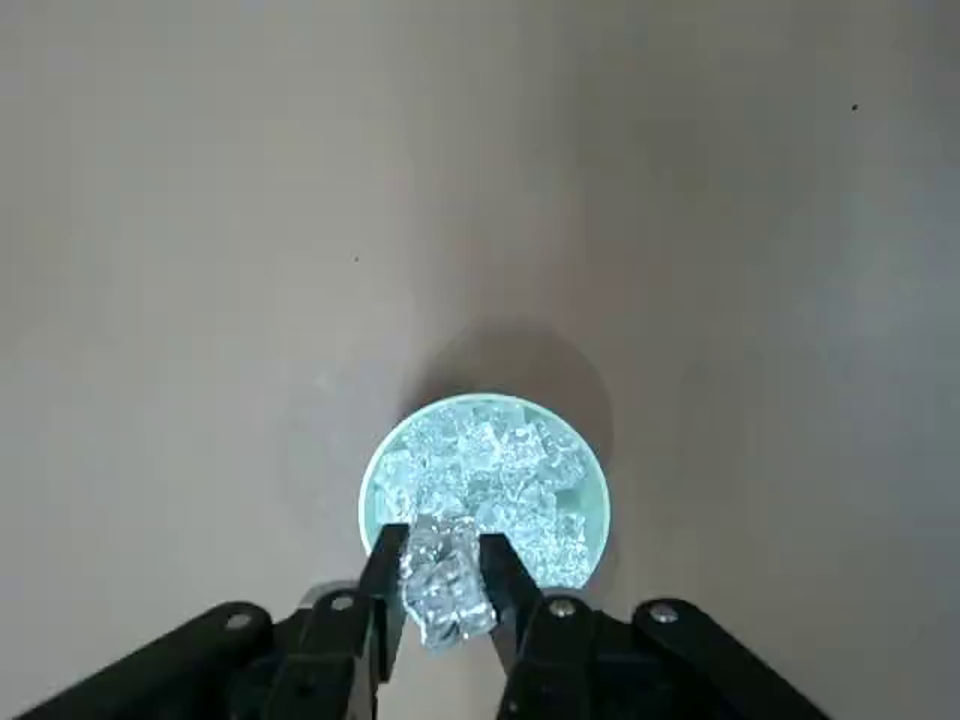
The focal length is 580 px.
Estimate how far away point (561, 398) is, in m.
0.357
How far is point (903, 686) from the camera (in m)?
0.386
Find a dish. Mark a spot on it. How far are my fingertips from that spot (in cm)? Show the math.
Where the fingertips would meet: at (451, 557), depth ≈ 15.6 cm
Dish: at (594, 483), depth ≈ 31.4 cm
Forward = object depth - fingertip depth = 31.4 - 15.6 = 15.8 cm
Right of the fingertips ≈ 6.9 cm
Down from the fingertips ≈ 1.2 cm
Distance = √(forward² + right² + down²) = √(15.8² + 6.9² + 1.2²) = 17.3 cm
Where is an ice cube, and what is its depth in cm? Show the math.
Location: (440, 590)
Edges: (429, 515), (456, 639)
Size in the image = √((456 - 429)² + (639 - 515)²) = 127 px
Actual size ≈ 3.0 cm
Depth = focal length × actual size / size in the image = 580 × 3.0 / 127 = 13.7 cm
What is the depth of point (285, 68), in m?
0.325
